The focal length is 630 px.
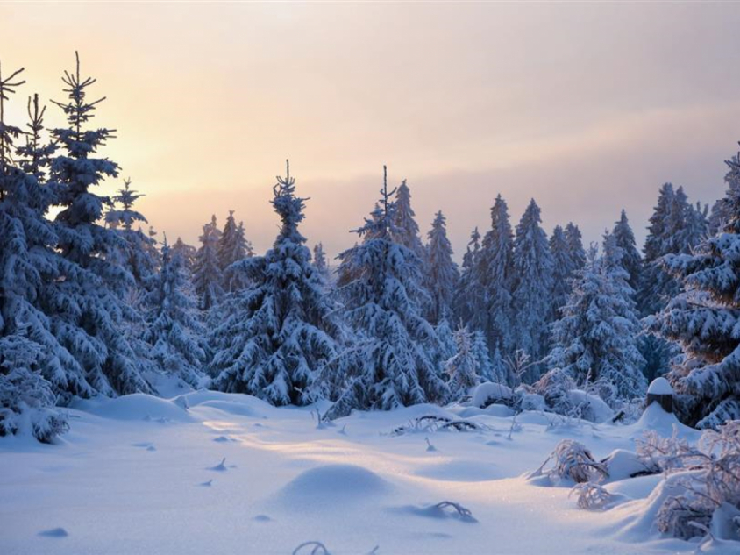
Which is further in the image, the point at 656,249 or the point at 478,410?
the point at 656,249

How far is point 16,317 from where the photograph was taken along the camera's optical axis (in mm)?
15984

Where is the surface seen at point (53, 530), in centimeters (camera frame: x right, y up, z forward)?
(-227, -182, 457)

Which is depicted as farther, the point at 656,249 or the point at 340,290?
the point at 656,249

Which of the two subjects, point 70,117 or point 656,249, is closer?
point 70,117

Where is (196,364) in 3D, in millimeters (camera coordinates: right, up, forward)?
(-8626, -4331, 31617)

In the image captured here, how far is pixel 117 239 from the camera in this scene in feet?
61.7

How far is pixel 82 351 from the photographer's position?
676 inches

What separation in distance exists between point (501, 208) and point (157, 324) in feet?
105

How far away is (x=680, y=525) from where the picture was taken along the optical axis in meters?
4.00

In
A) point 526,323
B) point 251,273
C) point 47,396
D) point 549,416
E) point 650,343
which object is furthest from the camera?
point 526,323

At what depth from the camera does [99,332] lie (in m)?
18.3

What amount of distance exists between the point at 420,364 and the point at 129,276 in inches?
366

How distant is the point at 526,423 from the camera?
535 inches

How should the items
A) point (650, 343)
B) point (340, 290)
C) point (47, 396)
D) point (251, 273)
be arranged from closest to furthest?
point (47, 396)
point (340, 290)
point (251, 273)
point (650, 343)

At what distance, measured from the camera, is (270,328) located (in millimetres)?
23105

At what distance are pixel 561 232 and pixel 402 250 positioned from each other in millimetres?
41171

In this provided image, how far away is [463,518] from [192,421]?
32.5ft

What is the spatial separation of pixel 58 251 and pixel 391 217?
395 inches

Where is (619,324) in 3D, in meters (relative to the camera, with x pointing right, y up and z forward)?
(11.92, -2.26, 29.74)

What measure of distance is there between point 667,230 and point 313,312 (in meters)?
33.7

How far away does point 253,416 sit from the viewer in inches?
644

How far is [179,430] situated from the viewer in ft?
39.4
